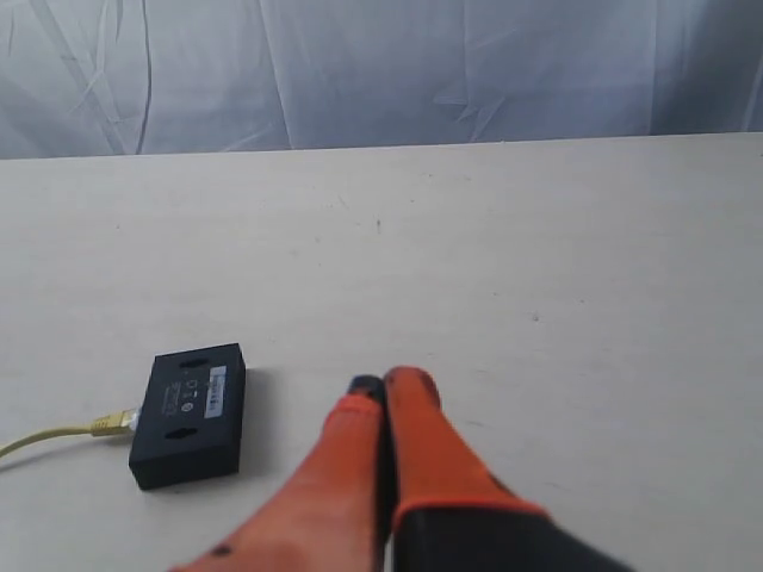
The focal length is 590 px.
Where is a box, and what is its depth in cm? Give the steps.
Location: (192, 410)
Endpoints: (137, 417), (242, 417)
Size in pixels = 242 − 137 = 105 px
True size ≈ 5.7 cm
Depth = focal length × true size ÷ size in pixels = 590 × 5.7 ÷ 105 = 32.0 cm
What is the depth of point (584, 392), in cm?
35.9
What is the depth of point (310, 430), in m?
0.336
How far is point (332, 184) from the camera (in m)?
0.609
